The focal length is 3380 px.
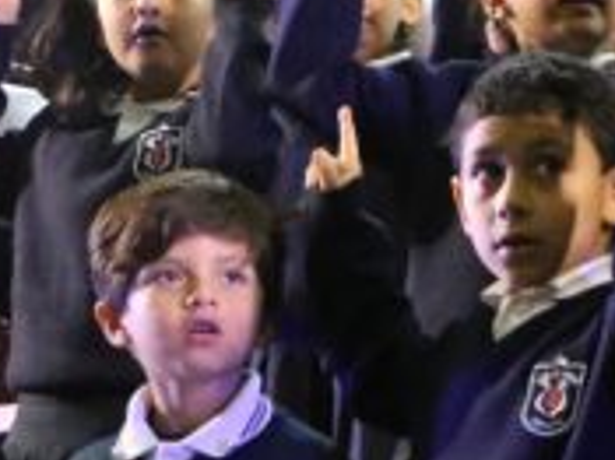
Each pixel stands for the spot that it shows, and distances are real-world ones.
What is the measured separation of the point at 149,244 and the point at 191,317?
0.30 ft

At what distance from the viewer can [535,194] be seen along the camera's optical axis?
2.90 meters

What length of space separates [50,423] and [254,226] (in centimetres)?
51

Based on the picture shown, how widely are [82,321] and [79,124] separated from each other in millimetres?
287

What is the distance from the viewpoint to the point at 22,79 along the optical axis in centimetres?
429

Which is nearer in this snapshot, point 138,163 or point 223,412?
point 223,412

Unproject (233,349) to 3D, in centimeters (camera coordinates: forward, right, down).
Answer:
(300, -7, 11)

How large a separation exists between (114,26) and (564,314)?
2.93 feet

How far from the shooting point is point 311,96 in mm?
3330

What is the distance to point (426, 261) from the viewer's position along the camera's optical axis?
134 inches

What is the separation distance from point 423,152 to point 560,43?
178mm

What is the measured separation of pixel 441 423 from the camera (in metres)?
2.93

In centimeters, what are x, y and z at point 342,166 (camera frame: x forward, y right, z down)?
(306, 3, -6)

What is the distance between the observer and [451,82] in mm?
3569

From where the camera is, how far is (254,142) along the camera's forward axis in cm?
337

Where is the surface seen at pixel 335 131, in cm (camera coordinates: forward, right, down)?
(338, 3, -10)

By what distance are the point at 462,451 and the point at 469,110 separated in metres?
0.31

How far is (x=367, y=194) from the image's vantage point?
3.47 metres

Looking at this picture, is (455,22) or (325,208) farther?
(455,22)

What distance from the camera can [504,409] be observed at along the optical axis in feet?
9.36
